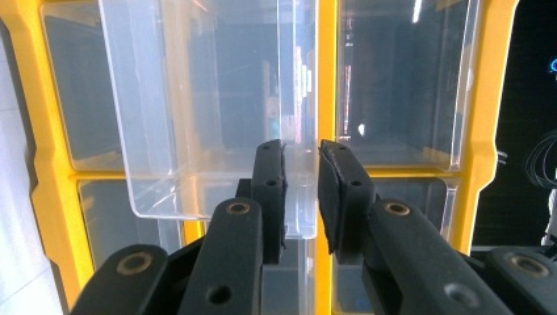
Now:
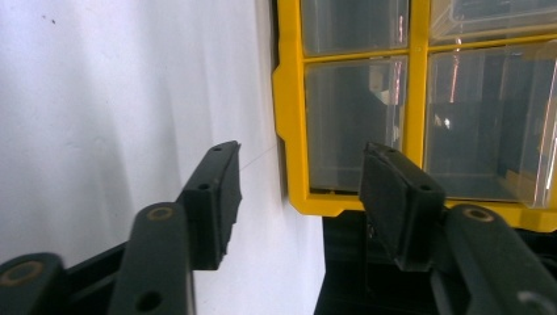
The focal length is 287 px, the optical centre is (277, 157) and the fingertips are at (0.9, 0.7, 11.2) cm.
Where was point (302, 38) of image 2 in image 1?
[69, 153]
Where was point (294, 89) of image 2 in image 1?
[61, 211]
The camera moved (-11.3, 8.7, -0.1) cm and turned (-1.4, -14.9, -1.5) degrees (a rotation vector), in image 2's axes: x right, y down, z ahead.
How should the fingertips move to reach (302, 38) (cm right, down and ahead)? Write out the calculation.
Same point in image 1: (69, 153)
Lens distortion: small
Without the rotation = (69, 153) rotated by (1.4, 14.9, 1.5) degrees = (167, 143)
Shift in x = 167 - 302 = -135 px
Pixels from centre = 167 - 277 = -110 px
Depth = (focal length × move right - pixels from centre × move ahead) / shift = (287 × (-11.3) - (-110) × (-0.1)) / (-135) = (-3243.1 - 11) / (-135) = -3254.1 / (-135) = 24.1 cm
Right of the camera = (x - centre x) × depth / focal length = (302 - 277) × 24.1 / 287 = 2.1 cm
Down from the camera = (y - centre y) × depth / focal length = (38 - 157) × 24.1 / 287 = -10.0 cm
From the fingertips = (right, down, depth) - fingertips = (2.1, -10.0, 24.1) - (0.9, 0.7, 11.2) = (1.2, -10.7, 12.9) cm
If I closed now, would that point be between the fingertips? no
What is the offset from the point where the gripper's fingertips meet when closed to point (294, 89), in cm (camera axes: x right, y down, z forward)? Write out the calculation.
Same point in image 1: (61, 211)
Lens distortion: small
Without the rotation = (61, 211) rotated by (1.4, 14.9, 1.5) degrees = (160, 193)
Shift in x = 160 - 294 = -134 px
Pixels from centre = 160 - 277 = -117 px
Depth = (focal length × move right - pixels from centre × move ahead) / shift = (287 × (-11.3) - (-117) × (-0.1)) / (-134) = (-3243.1 - 11.7) / (-134) = -3254.8 / (-134) = 24.3 cm
Right of the camera = (x - centre x) × depth / focal length = (294 - 277) × 24.3 / 287 = 1.4 cm
Down from the camera = (y - centre y) × depth / focal length = (89 - 157) × 24.3 / 287 = -5.8 cm
From the fingertips = (right, down, depth) - fingertips = (1.4, -5.8, 24.3) - (0.9, 0.7, 11.2) = (0.5, -6.5, 13.1) cm
If I closed now, would that point be between the fingertips? no
